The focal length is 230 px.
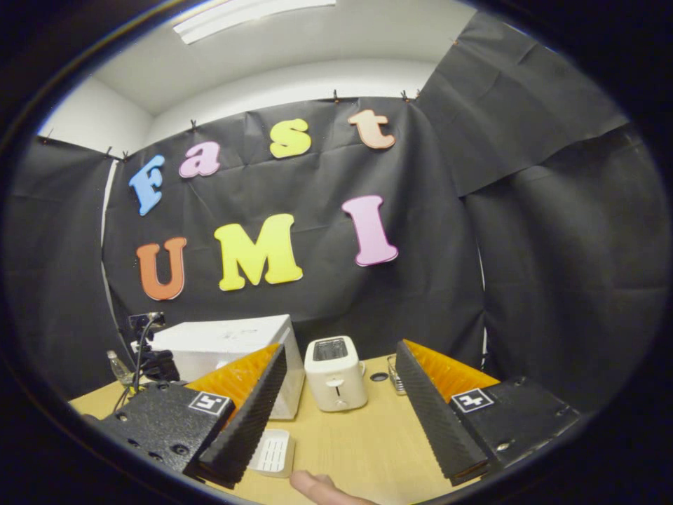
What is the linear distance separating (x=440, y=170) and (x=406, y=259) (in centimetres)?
52.9

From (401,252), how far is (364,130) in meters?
0.706

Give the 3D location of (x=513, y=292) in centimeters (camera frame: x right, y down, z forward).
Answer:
(68.3, 17.0, 65.5)

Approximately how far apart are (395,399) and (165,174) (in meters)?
1.447

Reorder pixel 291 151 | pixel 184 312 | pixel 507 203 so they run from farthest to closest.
pixel 291 151, pixel 184 312, pixel 507 203

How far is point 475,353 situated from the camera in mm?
839

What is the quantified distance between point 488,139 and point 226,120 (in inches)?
49.69

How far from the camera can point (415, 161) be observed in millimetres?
953

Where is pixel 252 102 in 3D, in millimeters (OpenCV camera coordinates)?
(-486, -1004, 972)

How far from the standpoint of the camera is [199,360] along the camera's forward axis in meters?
0.372

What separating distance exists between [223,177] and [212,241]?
34.9 centimetres

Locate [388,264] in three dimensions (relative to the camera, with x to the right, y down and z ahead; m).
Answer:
(0.216, 0.057, 0.909)

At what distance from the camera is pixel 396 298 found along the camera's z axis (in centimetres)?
89.9

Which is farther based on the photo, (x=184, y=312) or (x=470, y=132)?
(x=184, y=312)

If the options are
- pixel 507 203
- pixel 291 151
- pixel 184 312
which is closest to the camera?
pixel 507 203

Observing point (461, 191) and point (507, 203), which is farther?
point (461, 191)

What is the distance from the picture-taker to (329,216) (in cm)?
92.7

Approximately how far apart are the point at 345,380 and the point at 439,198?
0.908 m

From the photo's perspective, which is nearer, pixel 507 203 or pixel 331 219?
pixel 507 203

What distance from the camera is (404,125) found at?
38.06 inches

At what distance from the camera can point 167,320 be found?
783 mm

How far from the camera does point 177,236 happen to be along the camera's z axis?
2.806 ft

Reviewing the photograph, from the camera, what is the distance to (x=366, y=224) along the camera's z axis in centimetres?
91.6
